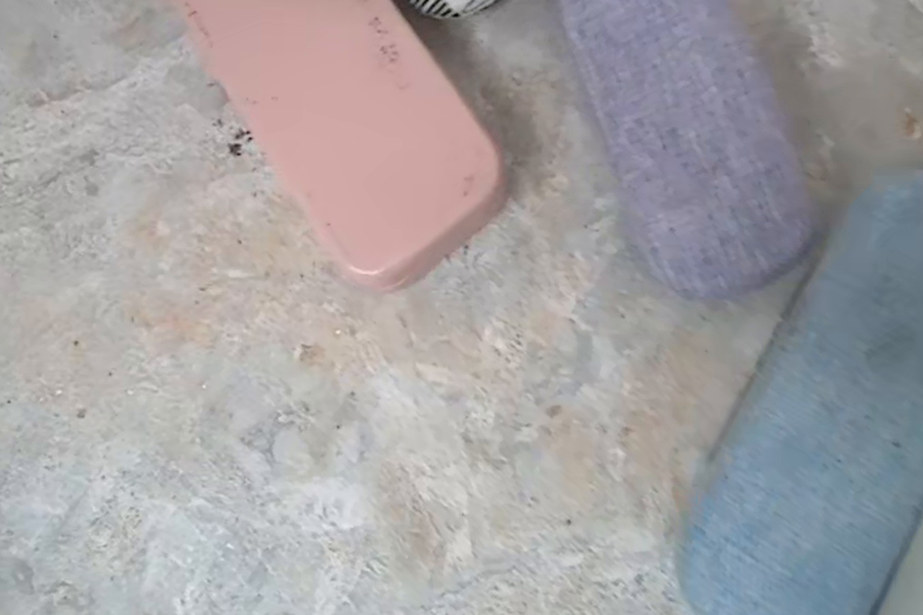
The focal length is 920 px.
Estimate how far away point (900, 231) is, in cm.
30.8
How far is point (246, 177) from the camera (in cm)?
36.8
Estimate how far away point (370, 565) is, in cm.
32.5
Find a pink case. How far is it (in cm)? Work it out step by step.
Pixel: (371, 138)
Edges: (251, 130), (406, 21)
Apparent size = √((406 − 251)² + (130 − 21)²) = 189 px
Physical size ≈ 6.9 cm
Distance = focal length × physical size ÷ apparent size = 920 × 6.9 ÷ 189 = 33.6 cm
